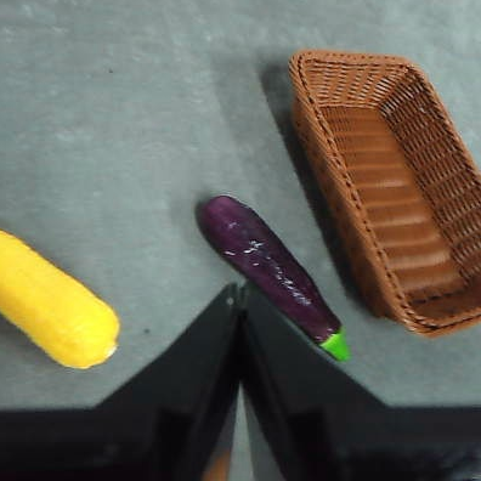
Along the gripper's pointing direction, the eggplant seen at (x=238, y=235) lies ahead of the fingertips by 10.9 in.
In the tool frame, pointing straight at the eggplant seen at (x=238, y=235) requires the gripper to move down.
